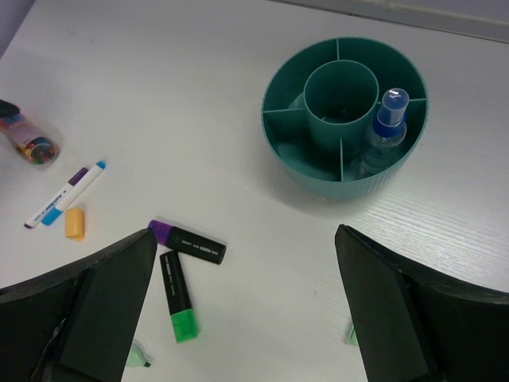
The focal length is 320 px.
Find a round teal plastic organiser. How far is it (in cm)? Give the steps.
Pixel: (322, 97)
Edges: (286, 171), (402, 55)
Apparent size = √((402 - 286)² + (171 - 55)²) = 164 px
Actual size ≈ 15.5 cm
Depth = focal length · actual size / apparent size = 320 · 15.5 / 164 = 30.2 cm
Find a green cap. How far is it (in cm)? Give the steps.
Pixel: (183, 320)
Edges: (180, 311), (188, 339)
Apparent size = √((188 - 180)² + (339 - 311)²) = 29 px
Actual size ≈ 3.1 cm
Depth = focal length · actual size / apparent size = 320 · 3.1 / 29 = 34.2 cm
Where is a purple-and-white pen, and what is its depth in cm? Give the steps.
Pixel: (34, 220)
Edges: (26, 228), (87, 168)
Apparent size = √((87 - 26)² + (228 - 168)²) = 86 px
Actual size ≈ 12.3 cm
Depth = focal length · actual size / apparent size = 320 · 12.3 / 86 = 45.8 cm
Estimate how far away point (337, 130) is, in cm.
26.9
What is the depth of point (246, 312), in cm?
35.3
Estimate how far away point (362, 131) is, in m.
0.28
